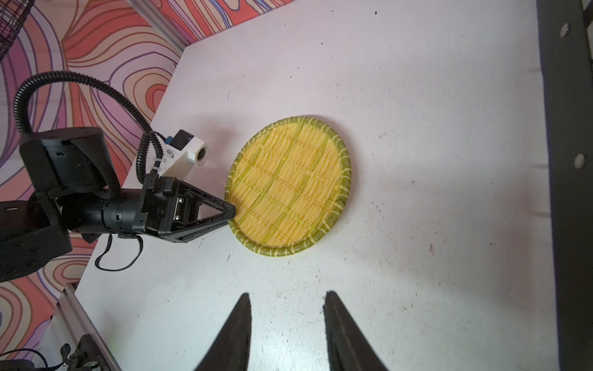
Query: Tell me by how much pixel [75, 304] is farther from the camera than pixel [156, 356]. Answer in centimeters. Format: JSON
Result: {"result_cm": 16}
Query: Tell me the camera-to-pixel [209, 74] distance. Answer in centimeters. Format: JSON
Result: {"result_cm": 52}
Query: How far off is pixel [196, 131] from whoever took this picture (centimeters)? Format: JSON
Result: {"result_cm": 46}
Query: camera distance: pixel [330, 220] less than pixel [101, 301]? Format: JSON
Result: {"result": true}
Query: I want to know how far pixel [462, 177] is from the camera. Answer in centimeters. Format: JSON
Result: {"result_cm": 20}
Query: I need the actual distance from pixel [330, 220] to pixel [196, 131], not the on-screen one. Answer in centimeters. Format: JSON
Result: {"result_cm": 37}
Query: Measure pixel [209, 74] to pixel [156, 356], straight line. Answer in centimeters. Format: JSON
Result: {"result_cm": 54}
